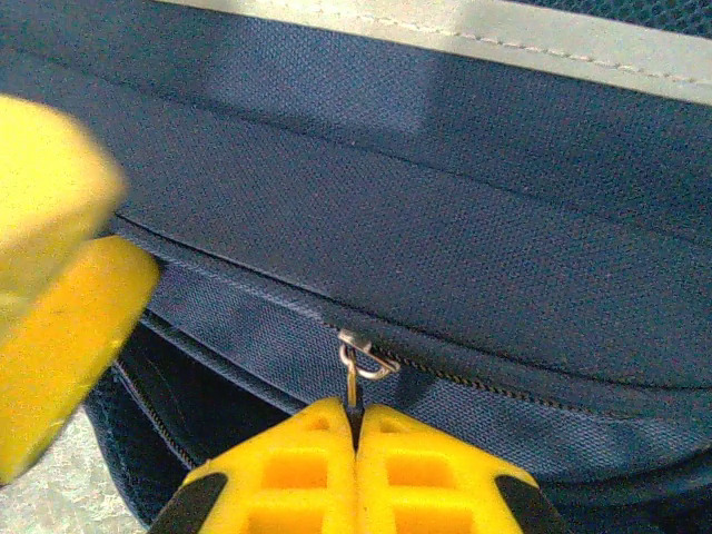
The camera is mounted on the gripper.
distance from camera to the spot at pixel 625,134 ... 9.0 cm.
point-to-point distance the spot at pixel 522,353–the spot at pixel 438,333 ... 1.6 cm.
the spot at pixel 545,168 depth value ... 9.6 cm.
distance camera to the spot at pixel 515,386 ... 7.8 cm.
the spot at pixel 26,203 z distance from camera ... 5.1 cm.
